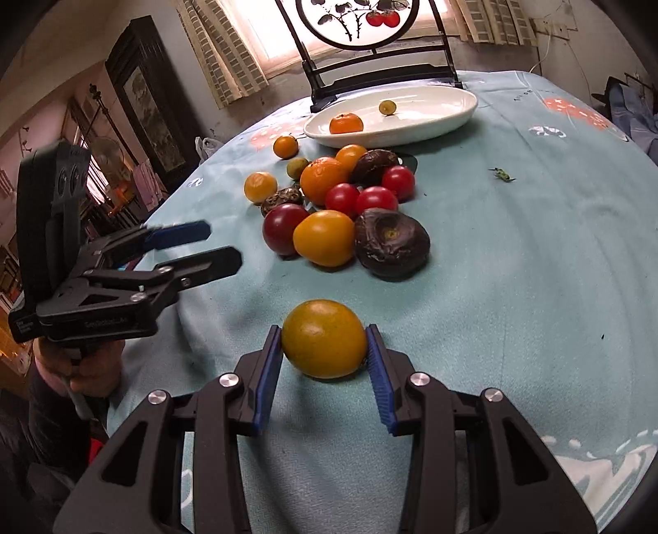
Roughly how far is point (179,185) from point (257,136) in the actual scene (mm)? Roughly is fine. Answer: Estimated: 1515 millimeters.
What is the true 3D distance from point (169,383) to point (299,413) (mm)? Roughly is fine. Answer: I get 102 millimeters.
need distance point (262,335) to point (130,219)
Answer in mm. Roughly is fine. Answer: Approximately 3326 millimeters.
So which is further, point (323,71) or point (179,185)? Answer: I'd go with point (179,185).
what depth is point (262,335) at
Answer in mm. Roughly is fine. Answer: It's roughly 153 millimeters from the lens.
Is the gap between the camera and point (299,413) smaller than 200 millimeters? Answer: yep
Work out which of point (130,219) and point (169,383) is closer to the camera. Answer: Going with point (169,383).
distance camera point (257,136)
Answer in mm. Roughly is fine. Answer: Approximately 495 millimeters.
